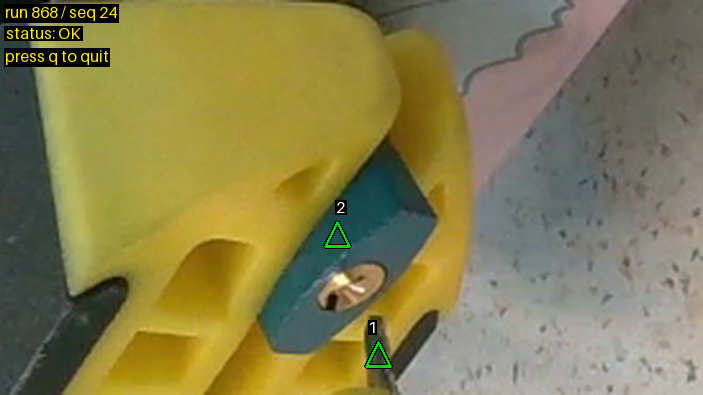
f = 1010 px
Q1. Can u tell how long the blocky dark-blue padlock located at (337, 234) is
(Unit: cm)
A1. Around 2.5 cm

